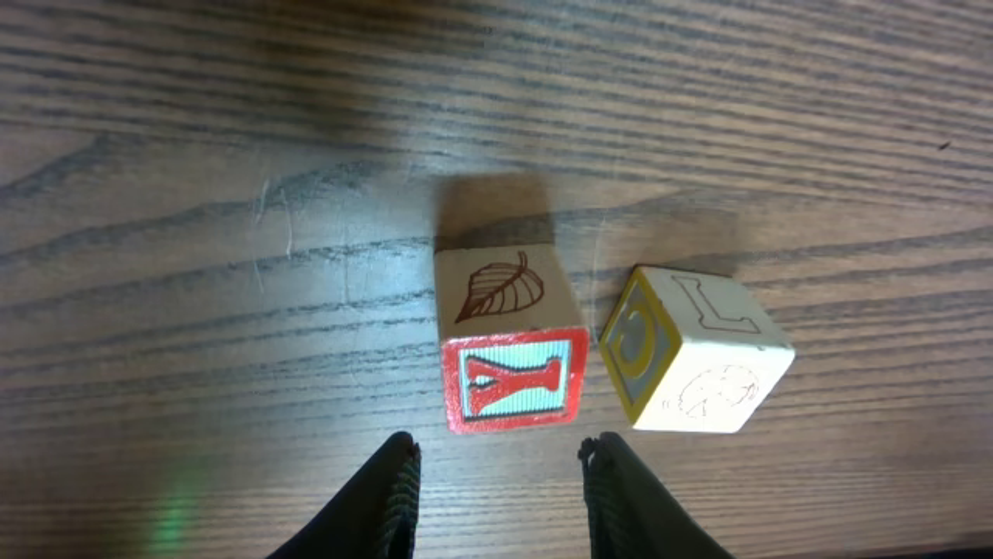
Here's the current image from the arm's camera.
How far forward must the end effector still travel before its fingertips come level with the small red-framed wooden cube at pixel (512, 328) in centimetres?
1.3 cm.
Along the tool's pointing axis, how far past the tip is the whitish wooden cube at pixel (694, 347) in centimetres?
2.0 cm along the approach axis.
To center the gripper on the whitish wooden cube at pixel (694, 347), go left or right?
Hmm, right.
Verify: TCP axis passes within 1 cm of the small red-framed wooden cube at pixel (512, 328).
no
